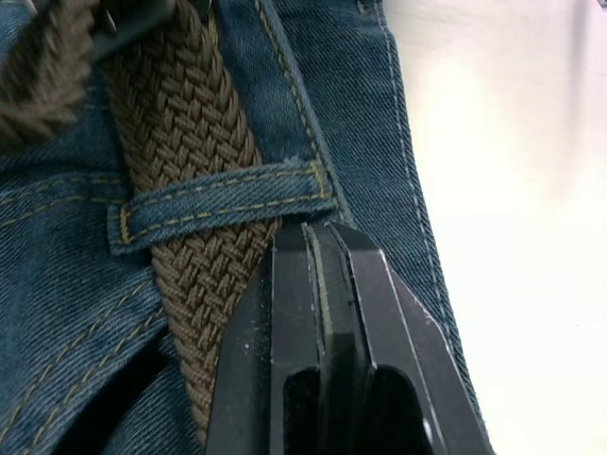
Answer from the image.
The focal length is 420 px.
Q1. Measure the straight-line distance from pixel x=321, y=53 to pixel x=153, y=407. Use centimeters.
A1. About 10.1 cm, straight-line.

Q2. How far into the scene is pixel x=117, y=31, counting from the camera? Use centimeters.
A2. Roughly 8.9 cm.

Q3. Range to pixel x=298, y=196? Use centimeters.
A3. Looks like 9.5 cm.

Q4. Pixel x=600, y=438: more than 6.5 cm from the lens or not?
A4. Yep

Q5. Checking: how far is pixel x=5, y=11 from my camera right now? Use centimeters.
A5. Pixel x=5, y=11 sits about 10.9 cm away.

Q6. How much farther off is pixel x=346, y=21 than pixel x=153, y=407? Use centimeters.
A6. Close to 4.7 cm.

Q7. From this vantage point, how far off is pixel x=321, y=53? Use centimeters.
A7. Roughly 12.2 cm.

